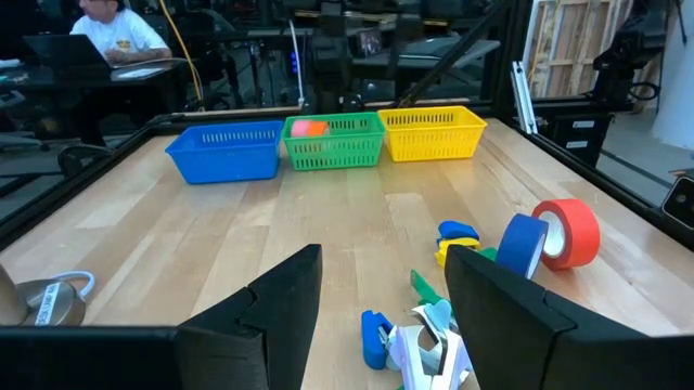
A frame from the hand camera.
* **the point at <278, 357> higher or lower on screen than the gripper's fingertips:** lower
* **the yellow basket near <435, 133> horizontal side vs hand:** right
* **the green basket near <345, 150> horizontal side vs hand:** left
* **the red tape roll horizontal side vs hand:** right
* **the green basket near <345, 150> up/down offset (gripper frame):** down by 0.052 m
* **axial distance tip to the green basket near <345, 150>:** 0.404 m
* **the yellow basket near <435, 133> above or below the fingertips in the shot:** above
